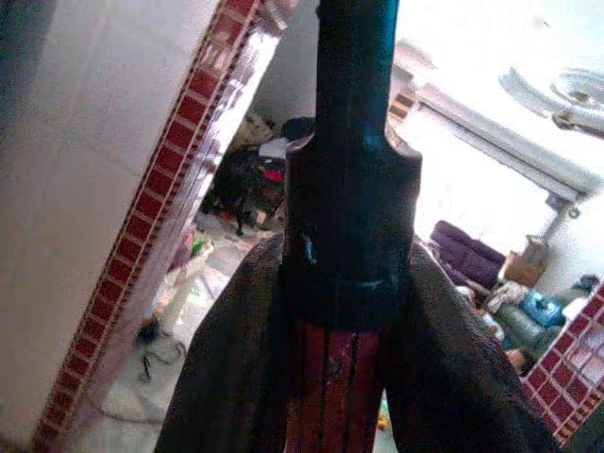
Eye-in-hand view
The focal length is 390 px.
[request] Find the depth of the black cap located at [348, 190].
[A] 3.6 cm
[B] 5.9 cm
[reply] B
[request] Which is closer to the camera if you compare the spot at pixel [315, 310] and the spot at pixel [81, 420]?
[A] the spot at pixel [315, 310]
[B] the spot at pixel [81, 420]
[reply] A
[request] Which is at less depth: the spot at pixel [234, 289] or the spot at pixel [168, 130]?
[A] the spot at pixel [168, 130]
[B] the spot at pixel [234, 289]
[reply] B
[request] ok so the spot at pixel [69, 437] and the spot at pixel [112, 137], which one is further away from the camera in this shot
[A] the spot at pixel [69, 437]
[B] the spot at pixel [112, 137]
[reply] A
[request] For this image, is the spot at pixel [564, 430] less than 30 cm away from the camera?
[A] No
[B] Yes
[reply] A
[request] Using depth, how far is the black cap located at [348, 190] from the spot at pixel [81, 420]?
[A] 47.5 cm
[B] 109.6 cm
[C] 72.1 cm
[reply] B
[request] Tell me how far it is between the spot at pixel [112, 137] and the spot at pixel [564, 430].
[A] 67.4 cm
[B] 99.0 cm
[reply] B
